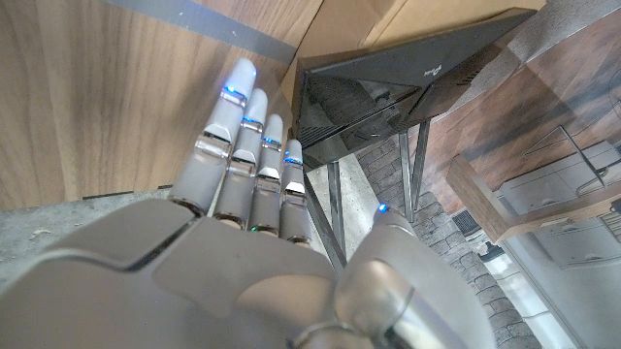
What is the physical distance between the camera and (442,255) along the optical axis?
449 mm

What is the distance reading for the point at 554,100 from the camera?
0.337 m

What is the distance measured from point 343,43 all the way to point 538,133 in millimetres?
396

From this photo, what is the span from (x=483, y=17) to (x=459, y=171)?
30.6 centimetres

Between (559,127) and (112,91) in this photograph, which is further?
(559,127)

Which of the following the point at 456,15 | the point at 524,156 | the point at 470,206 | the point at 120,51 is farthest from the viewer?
the point at 470,206

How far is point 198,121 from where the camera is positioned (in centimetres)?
22.9

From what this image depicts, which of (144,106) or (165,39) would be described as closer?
(165,39)

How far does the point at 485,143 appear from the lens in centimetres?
40.9

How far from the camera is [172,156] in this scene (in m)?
0.253

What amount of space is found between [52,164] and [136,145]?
0.204 ft

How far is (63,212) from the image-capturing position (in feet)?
0.772

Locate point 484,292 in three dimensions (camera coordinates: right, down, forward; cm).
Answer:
(36.0, 21.1, 43.5)

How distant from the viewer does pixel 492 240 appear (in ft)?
1.369

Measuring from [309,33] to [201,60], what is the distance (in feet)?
0.323

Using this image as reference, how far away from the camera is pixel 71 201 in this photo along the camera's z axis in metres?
0.237

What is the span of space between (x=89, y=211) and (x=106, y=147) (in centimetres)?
10.2

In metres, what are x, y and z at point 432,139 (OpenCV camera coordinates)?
(0.270, -0.081, 0.461)

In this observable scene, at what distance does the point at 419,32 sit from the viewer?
175 mm

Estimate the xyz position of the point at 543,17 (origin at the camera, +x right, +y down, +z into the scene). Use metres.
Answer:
(0.367, -0.232, 0.333)

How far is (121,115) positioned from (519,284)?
0.641 meters

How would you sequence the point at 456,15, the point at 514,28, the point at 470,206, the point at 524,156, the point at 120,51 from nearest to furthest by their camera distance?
the point at 120,51
the point at 456,15
the point at 514,28
the point at 524,156
the point at 470,206

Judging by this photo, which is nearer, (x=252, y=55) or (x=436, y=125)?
(x=252, y=55)
